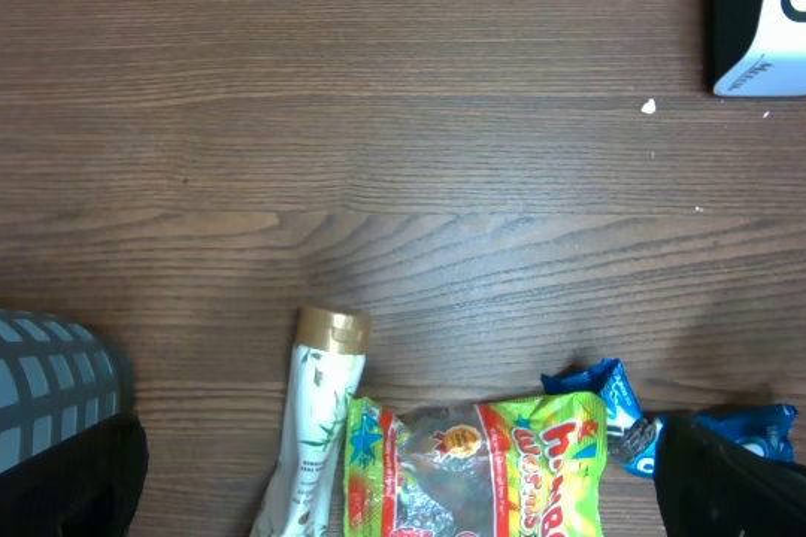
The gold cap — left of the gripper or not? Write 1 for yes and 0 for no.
1
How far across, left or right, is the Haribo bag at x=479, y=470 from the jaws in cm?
Looks like 5.4 cm right.
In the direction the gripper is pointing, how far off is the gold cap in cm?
18.4 cm forward.
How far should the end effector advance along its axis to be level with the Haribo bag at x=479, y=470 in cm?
About 14.8 cm, forward only.
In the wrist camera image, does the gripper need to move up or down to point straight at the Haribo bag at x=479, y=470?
Down, in the image.
